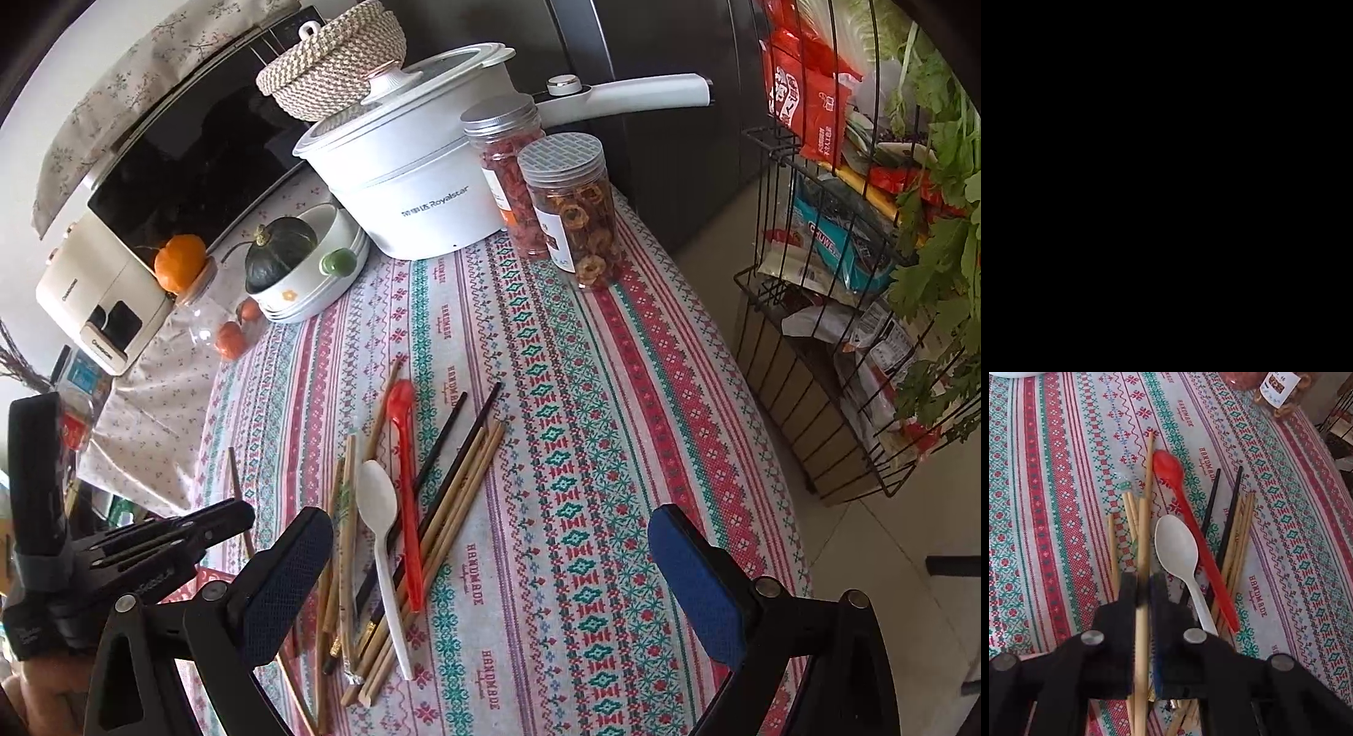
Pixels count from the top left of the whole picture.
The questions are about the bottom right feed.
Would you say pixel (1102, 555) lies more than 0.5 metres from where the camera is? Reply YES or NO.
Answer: NO
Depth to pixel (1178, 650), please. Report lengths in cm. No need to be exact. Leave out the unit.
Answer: 9
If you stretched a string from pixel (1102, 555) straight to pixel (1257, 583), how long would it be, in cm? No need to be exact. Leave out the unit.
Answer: 15
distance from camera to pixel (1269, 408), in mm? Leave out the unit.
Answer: 331
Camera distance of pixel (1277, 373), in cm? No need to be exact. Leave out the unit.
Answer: 28
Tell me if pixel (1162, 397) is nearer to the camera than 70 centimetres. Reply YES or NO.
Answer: YES
